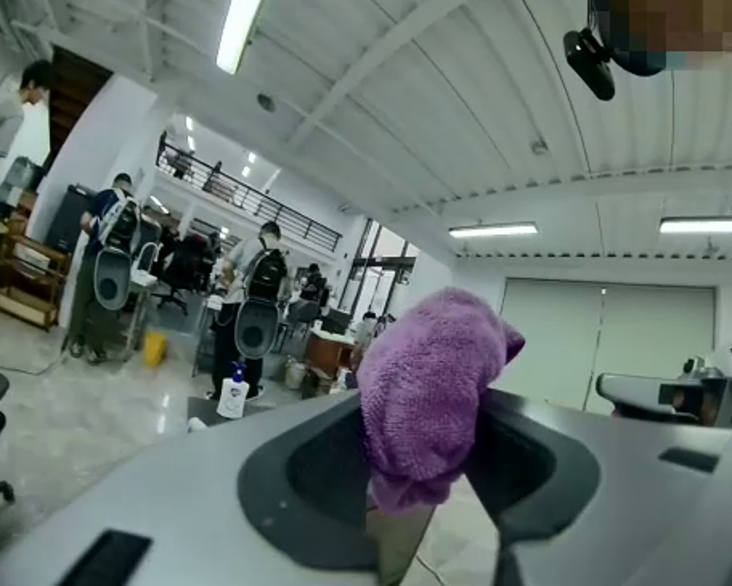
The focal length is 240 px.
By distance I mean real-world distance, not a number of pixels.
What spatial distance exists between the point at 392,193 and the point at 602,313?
3.705 metres

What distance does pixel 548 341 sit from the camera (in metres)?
3.257

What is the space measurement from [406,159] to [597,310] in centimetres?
358.4

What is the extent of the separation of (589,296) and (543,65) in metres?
3.501

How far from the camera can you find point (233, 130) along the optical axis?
246.1 cm

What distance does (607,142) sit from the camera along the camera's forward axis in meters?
1.069

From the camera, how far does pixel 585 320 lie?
9.311ft

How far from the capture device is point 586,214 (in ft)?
6.419

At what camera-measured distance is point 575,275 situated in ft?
9.664

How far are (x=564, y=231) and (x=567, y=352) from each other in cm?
191.5

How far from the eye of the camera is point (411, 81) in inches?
55.72

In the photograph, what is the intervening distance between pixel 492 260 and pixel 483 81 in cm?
358.7

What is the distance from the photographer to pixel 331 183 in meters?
3.136

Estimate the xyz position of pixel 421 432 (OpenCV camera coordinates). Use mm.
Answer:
(16, 43, 69)

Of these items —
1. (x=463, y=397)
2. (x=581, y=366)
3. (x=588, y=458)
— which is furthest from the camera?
(x=581, y=366)

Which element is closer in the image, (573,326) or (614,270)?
(614,270)

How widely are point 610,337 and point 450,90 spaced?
3861 mm

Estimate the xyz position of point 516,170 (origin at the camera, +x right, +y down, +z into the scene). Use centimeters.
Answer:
(143.1, -119.1, 189.4)

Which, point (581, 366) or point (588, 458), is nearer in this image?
point (588, 458)

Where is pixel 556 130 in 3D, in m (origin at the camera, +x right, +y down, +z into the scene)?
(1.403, -1.235, 1.250)

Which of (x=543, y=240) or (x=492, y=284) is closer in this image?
(x=543, y=240)

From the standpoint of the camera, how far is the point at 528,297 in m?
3.673

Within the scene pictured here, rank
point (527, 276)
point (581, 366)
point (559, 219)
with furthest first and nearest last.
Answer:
point (527, 276) → point (581, 366) → point (559, 219)
